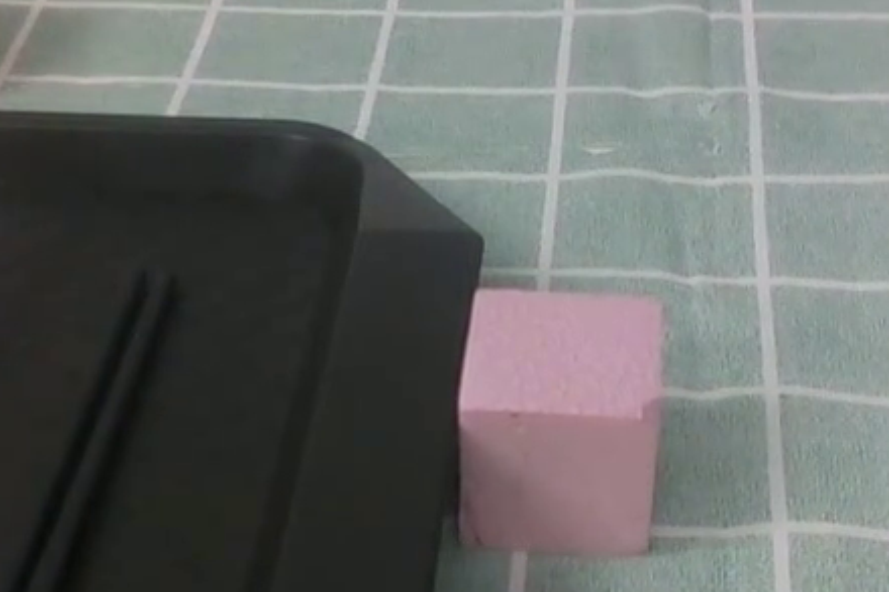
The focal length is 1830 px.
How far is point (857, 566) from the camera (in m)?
0.320
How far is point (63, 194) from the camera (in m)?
0.409
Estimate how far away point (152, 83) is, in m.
0.451
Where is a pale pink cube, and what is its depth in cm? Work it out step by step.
Position in the image: (566, 350)
Edge pixels: (554, 552), (565, 293)
Span in pixels = sqrt((565 - 554)^2 + (552 - 293)^2) = 259 px
Actual span: about 4.6 cm
Distance = focal length * actual span / span in pixels = 1830 * 4.6 / 259 = 32.5 cm
